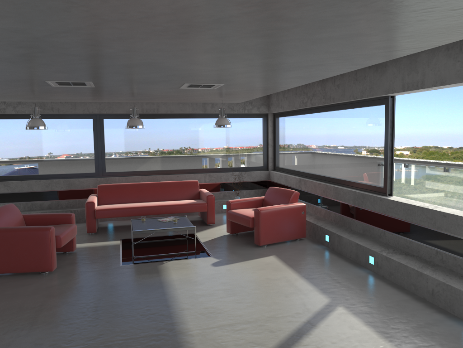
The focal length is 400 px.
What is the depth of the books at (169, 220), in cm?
720.4
